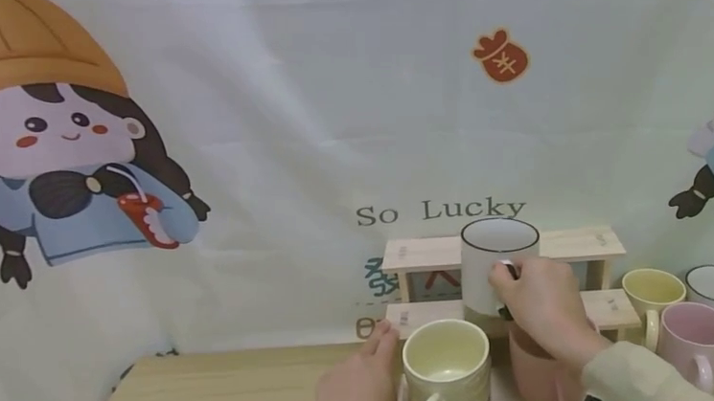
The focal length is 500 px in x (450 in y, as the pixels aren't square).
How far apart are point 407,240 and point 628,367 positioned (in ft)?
1.133

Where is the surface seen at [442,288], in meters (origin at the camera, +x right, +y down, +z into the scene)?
(0.119, 0.138, 0.689)

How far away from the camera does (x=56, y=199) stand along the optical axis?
2.155 feet

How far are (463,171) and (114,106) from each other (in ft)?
1.254

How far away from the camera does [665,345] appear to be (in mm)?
527

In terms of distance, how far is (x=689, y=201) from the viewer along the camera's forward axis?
544 mm

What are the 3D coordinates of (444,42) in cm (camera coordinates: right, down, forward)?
(9.0, -18.3, 50.4)

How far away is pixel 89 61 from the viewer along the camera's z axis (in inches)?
22.23

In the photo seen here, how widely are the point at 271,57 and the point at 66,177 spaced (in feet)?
0.989

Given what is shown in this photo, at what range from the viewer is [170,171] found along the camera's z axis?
0.625 m

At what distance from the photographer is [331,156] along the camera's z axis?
585 millimetres

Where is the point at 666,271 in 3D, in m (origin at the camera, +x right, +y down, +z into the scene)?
(0.411, 0.108, 0.595)

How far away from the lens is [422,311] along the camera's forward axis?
598mm

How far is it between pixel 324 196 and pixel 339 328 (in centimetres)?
23.6

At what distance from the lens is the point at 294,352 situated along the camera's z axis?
29.63 inches

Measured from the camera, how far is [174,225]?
0.663 metres
